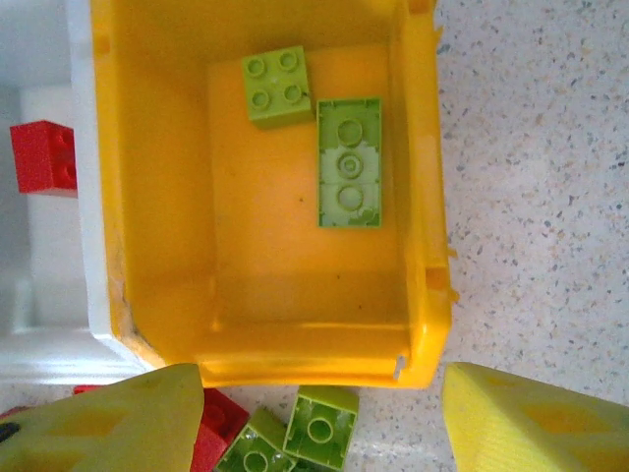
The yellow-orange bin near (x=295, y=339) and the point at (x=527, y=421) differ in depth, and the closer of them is the point at (x=527, y=421).
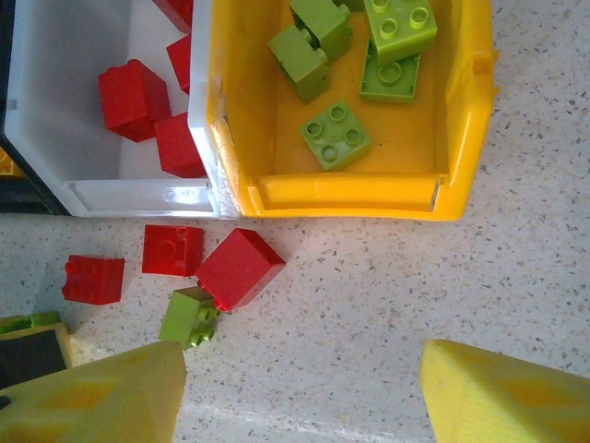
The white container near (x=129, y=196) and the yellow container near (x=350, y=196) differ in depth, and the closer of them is the yellow container.
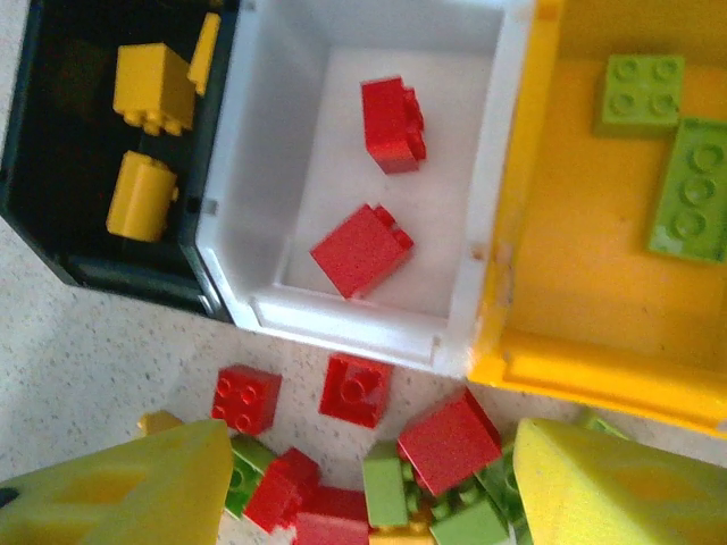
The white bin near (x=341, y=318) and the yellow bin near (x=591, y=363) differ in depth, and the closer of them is the yellow bin.
